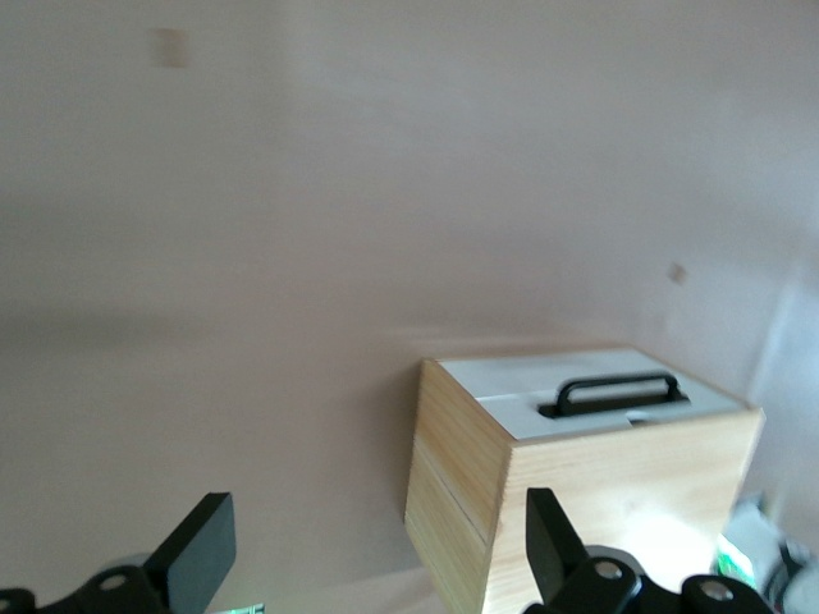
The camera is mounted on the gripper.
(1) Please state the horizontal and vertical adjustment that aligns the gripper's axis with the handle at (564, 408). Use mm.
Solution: right 164 mm, down 65 mm
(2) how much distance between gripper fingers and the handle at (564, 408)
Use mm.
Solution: 379 mm
